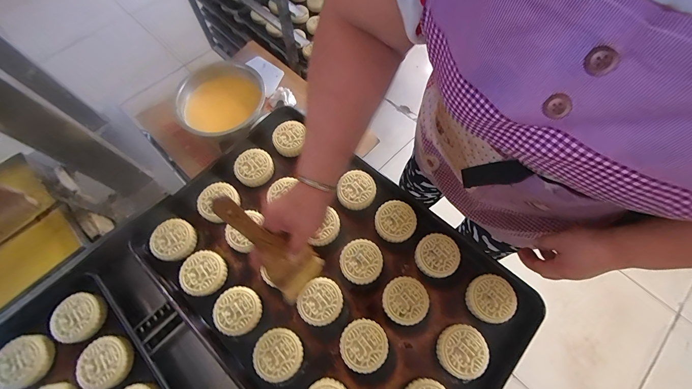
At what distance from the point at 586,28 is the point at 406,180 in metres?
0.777

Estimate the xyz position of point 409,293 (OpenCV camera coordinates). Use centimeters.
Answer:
(10.1, 15.6, 47.2)

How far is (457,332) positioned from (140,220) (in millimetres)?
566

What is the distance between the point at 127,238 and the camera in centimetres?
53.9

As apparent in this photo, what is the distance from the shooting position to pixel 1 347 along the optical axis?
1.518 ft

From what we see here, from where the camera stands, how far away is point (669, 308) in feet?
3.717

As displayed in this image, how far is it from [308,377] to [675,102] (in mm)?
496

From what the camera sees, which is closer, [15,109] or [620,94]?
[620,94]

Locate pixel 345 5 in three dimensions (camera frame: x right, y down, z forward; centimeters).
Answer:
(0.0, -18.9, 30.0)

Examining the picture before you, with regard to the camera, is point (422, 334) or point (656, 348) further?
point (656, 348)

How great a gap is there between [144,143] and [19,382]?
1.581 feet

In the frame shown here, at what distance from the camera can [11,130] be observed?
0.398 m

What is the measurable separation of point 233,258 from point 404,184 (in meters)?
0.587

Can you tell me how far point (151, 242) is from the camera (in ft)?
1.699

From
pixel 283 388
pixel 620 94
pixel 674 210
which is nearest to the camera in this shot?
pixel 620 94

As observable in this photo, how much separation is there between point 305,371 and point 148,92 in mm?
1735

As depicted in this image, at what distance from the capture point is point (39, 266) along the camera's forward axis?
523mm

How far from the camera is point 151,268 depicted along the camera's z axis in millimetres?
502

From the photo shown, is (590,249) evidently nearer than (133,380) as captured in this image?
Yes

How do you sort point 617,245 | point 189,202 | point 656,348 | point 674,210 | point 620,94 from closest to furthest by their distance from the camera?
point 620,94, point 674,210, point 617,245, point 189,202, point 656,348

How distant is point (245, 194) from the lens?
1.873ft

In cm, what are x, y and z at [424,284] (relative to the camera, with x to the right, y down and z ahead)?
(13.2, 15.1, 50.1)

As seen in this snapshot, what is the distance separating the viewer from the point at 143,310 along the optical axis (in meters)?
0.563
